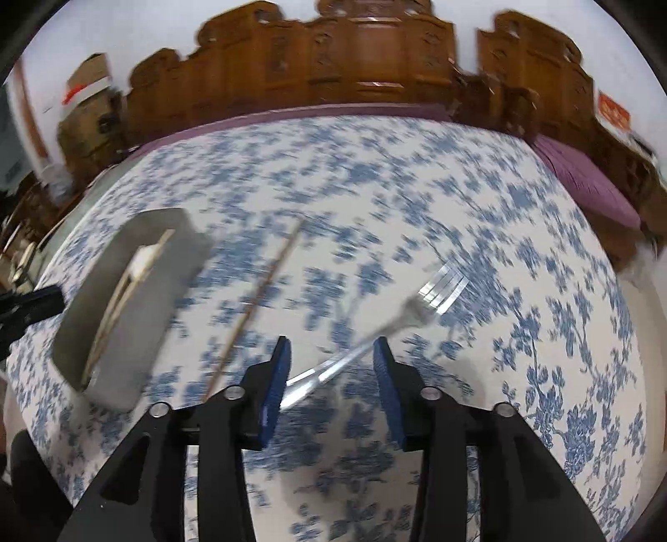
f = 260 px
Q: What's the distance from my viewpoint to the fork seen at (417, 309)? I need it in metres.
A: 0.192 m
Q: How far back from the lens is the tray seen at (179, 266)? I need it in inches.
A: 8.4 in
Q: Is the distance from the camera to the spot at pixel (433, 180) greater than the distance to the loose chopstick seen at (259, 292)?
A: yes
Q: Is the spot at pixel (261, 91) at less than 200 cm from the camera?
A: yes
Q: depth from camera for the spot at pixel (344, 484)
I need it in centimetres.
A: 12.2 cm
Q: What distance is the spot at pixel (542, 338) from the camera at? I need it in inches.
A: 6.3 in
